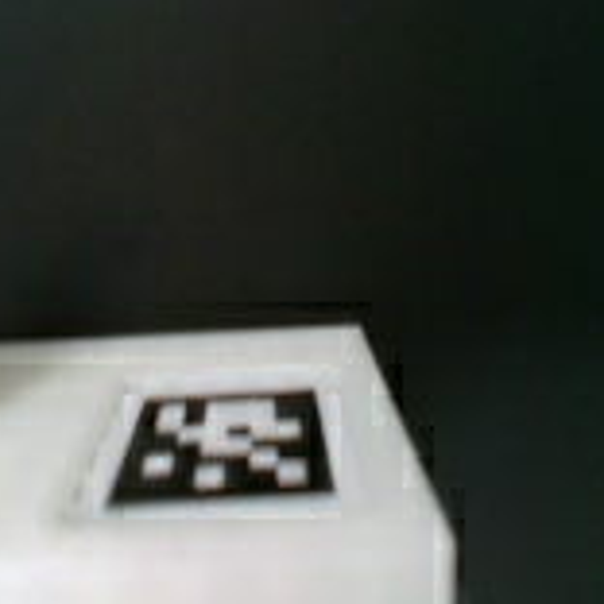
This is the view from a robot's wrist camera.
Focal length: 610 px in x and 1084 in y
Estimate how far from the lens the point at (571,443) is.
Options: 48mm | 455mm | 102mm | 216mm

102mm

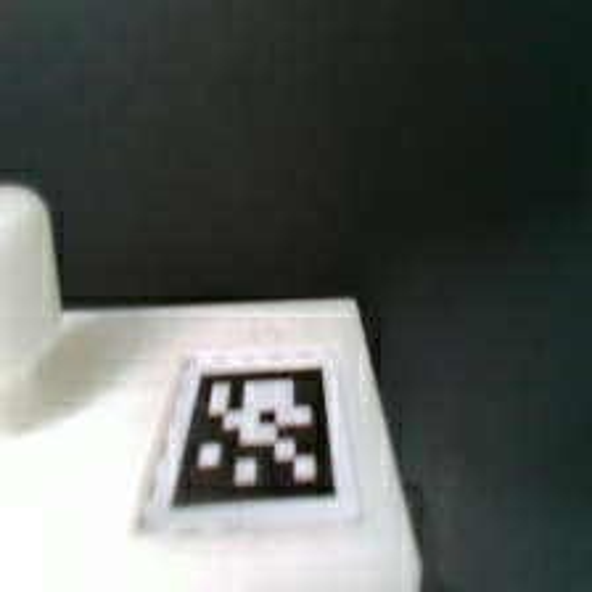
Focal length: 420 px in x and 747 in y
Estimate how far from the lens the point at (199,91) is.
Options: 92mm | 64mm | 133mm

92mm

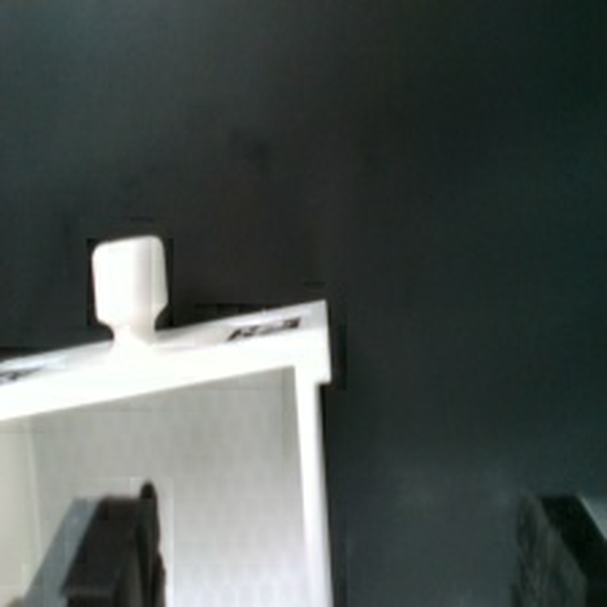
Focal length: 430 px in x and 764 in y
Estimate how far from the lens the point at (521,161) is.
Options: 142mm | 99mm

142mm

